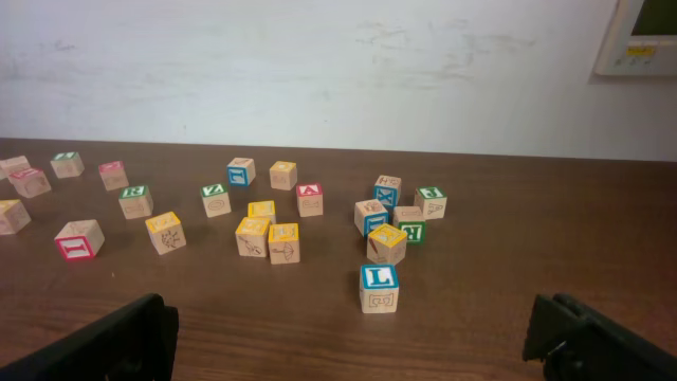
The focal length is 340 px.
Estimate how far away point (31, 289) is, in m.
0.333
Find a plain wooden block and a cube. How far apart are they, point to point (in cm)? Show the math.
Plain wooden block: pixel (252, 229), depth: about 36.7 cm
Cube: pixel (282, 234), depth: about 35.9 cm
Offset in the image plane: about 3.4 cm
Depth offset = 36.7 - 35.9 = 0.8 cm
Total distance = sqrt(offset in the image plane^2 + depth offset^2) = sqrt(3.4^2 + 0.8^2) = 3.5 cm
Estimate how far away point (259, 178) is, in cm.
53.7
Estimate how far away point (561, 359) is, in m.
0.076
